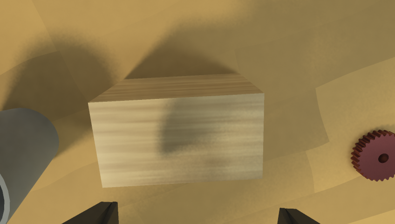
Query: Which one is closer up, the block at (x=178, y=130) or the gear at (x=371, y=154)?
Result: block
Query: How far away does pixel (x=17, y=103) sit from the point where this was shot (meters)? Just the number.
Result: 0.214
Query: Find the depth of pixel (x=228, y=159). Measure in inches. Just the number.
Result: 5.9
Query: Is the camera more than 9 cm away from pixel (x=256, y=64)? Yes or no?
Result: yes
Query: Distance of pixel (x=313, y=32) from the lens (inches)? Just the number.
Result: 8.0
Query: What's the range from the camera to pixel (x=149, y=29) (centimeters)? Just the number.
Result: 20.1
